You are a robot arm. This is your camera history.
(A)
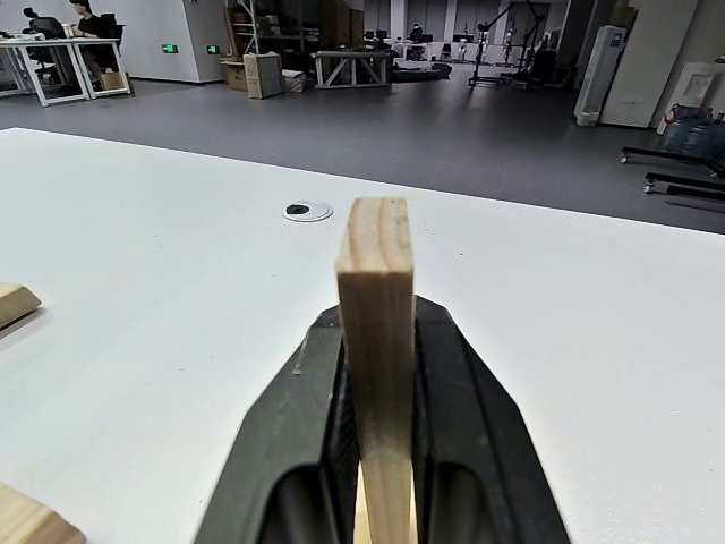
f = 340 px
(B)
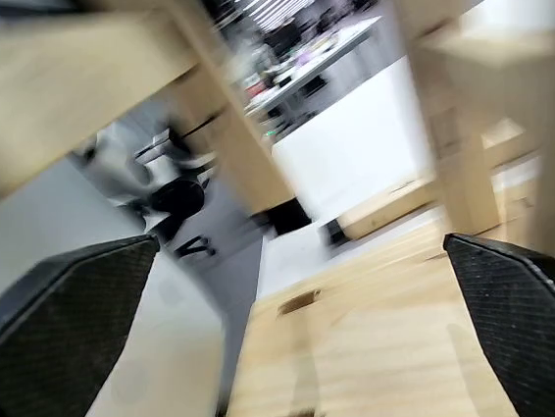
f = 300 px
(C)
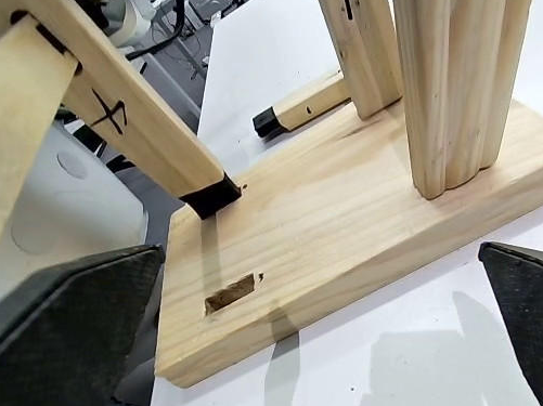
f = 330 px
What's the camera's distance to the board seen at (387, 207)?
The board seen at (387, 207) appears at a camera distance of 168 mm.
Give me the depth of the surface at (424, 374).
The camera's distance to the surface at (424, 374) comes out to 131 mm.
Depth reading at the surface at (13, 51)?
The camera sees the surface at (13, 51) at a depth of 143 mm.
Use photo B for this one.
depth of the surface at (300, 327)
The distance from the camera to the surface at (300, 327) is 246 mm.
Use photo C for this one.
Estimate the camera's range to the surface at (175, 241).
Looking through the camera, the surface at (175, 241) is about 255 mm away.
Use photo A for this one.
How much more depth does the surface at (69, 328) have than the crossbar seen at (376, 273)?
The camera's distance to the surface at (69, 328) is greater than its distance to the crossbar seen at (376, 273) by 170 mm.
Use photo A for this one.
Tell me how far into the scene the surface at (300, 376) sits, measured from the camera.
The distance between the lens and the surface at (300, 376) is 65 mm.
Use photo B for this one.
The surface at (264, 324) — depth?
Measured from the camera, the surface at (264, 324) is 280 mm away.
